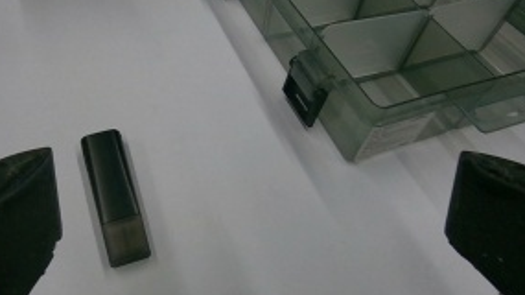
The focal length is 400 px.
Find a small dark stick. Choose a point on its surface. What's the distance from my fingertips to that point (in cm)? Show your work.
Where the fingertips would meet: pixel (250, 161), depth ~ 11.2 cm
Small dark stick: pixel (115, 196), depth ~ 16.6 cm
Ahead = object depth - fingertip depth = 16.6 - 11.2 = 5.4 cm
Right of the fingertips ~ -5.2 cm
Down from the fingertips ~ 1.8 cm
Straight-line distance = sqrt(ahead**2 + right**2 + down**2) = sqrt(5.4**2 + (-5.2)**2 + 1.8**2) = 7.7 cm
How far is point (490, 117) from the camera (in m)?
0.17
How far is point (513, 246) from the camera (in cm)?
7.2
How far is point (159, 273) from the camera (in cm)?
15.7
